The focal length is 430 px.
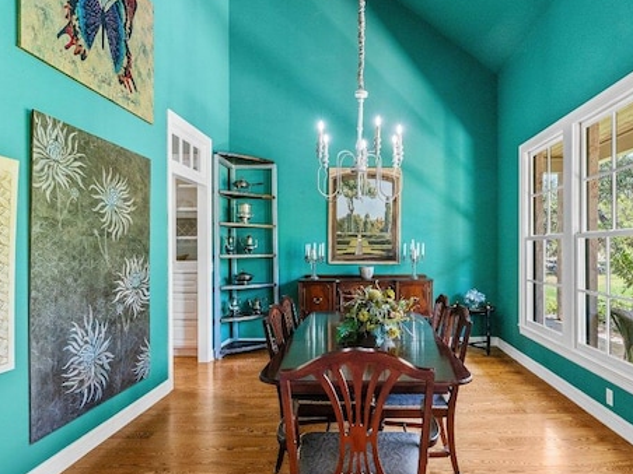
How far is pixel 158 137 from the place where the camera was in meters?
3.87

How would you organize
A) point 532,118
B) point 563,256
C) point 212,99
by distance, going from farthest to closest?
point 212,99 → point 532,118 → point 563,256

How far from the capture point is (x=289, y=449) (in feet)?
4.87

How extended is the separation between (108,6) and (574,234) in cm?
392

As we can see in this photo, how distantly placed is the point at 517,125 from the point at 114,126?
4049mm

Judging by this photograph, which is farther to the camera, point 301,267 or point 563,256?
point 301,267

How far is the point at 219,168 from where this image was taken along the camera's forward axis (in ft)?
17.0

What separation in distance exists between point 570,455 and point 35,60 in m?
3.83

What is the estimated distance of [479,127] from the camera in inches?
215

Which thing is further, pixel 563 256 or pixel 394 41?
pixel 394 41

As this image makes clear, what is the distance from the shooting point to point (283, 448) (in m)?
2.38

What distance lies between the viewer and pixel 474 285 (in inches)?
212

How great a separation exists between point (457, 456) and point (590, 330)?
1.69 metres

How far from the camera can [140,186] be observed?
350 centimetres

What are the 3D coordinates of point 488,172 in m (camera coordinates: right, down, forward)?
(2.27, -0.85, 5.42)

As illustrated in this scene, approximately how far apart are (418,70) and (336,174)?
67.9 inches

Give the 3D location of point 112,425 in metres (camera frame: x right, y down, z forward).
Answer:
(-1.38, 1.31, 3.08)

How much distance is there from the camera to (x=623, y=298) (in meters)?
2.79

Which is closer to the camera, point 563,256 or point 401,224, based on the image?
point 563,256

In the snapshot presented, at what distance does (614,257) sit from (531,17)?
2.60 metres

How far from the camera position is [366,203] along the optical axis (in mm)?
5558

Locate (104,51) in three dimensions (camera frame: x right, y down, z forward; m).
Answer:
(-1.39, -1.24, 3.11)

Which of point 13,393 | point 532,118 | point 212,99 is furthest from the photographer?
point 212,99
